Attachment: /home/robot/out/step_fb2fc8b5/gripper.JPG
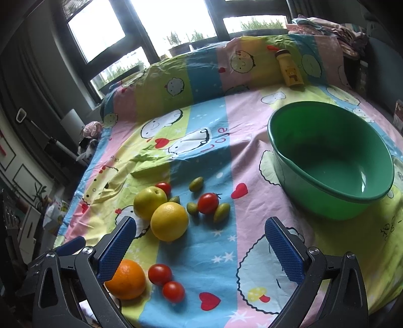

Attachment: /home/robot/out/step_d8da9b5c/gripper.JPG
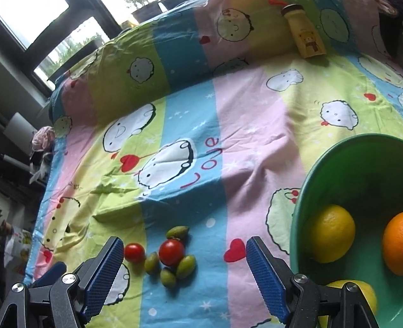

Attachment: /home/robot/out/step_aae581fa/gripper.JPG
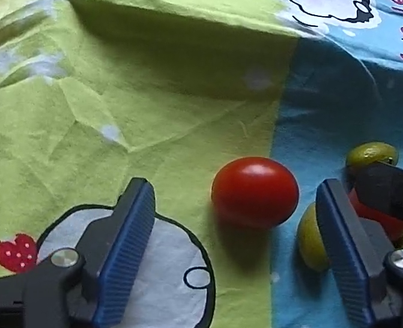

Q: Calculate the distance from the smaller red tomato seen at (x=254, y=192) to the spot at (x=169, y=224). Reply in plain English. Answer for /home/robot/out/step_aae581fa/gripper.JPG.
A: The distance separating the smaller red tomato seen at (x=254, y=192) and the spot at (x=169, y=224) is roughly 3.4 cm.
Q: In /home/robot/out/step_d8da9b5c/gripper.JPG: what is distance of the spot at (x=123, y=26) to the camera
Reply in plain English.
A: The distance between the lens and the spot at (x=123, y=26) is 91.1 cm.
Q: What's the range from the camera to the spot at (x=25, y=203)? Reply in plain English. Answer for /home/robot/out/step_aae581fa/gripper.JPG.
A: The distance between the camera and the spot at (x=25, y=203) comes out to 10.2 cm.
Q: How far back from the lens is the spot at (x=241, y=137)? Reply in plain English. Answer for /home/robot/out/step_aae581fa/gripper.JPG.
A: Relative to the camera, the spot at (x=241, y=137) sits at a depth of 15.7 cm.
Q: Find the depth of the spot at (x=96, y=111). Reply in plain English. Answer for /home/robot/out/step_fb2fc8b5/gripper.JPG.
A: The distance between the lens and the spot at (x=96, y=111) is 105.3 cm.
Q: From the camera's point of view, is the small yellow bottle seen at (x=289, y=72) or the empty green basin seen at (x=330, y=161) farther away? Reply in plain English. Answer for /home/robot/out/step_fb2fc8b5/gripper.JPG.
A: Between the empty green basin seen at (x=330, y=161) and the small yellow bottle seen at (x=289, y=72), the object deeper in the scene is the small yellow bottle.
